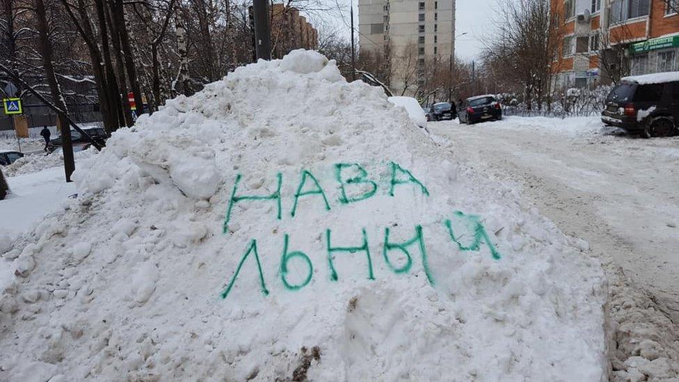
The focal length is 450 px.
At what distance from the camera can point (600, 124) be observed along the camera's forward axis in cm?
1541

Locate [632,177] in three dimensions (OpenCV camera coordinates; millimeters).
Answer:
(5749, -260, 8859)

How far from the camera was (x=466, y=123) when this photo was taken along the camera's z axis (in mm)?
23000

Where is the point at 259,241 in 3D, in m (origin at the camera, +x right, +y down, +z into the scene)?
(-0.61, 0.39, 3.44)

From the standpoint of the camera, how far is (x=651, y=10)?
2617 cm

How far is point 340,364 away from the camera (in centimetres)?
264

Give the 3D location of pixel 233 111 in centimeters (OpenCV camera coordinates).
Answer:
(-111, -83, 471)

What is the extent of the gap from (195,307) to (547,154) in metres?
11.1

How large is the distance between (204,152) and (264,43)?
13.2 ft

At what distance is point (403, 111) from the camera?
5004mm

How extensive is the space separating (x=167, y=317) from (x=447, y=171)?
256 cm

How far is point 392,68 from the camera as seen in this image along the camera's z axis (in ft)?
163

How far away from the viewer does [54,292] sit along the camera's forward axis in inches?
126

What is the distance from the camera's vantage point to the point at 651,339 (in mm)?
3432

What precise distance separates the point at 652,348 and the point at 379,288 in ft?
6.90

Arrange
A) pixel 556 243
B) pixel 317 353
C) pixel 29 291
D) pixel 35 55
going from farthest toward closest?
pixel 35 55
pixel 556 243
pixel 29 291
pixel 317 353

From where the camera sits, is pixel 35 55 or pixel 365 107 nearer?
pixel 365 107

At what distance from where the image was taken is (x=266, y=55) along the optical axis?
7504 mm

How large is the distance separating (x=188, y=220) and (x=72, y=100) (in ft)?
56.5

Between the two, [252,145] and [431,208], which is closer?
[431,208]

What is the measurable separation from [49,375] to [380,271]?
7.21 feet

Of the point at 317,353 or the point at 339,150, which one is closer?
the point at 317,353

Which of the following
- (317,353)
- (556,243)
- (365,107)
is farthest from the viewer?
(365,107)
